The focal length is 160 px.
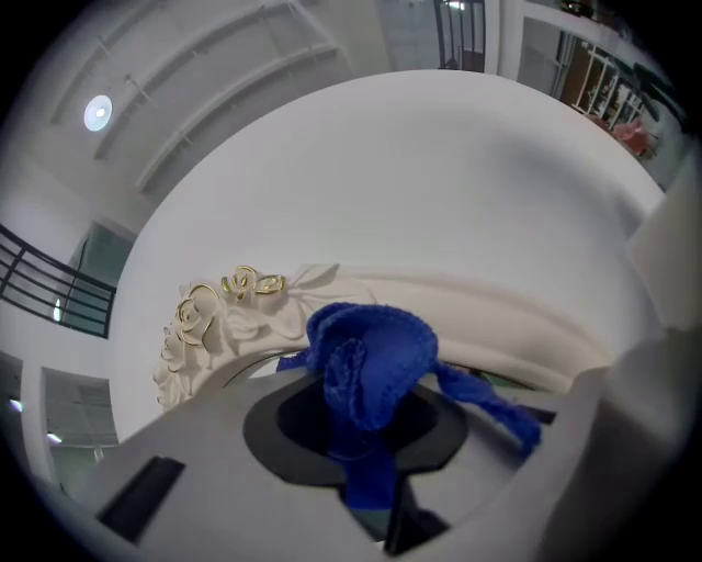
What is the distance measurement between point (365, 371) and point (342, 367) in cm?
1.3

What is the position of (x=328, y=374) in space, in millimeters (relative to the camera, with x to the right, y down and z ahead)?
(-12, 53, 85)

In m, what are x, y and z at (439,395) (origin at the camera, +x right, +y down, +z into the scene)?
(0.043, 0.055, 0.064)

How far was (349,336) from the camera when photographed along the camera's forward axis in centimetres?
9.1

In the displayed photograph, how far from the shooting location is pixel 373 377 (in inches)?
3.18

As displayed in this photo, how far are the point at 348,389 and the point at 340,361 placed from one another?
0.016 metres

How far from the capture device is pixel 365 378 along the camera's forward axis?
8.1 centimetres

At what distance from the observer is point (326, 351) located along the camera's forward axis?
0.091m

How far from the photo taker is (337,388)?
8.0cm

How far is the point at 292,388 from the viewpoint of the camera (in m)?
0.071

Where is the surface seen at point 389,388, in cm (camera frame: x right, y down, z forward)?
(2.1, 5.6, 7.6)

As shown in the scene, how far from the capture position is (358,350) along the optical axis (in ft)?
0.290

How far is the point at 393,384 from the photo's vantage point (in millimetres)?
76

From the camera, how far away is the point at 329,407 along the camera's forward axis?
0.074m
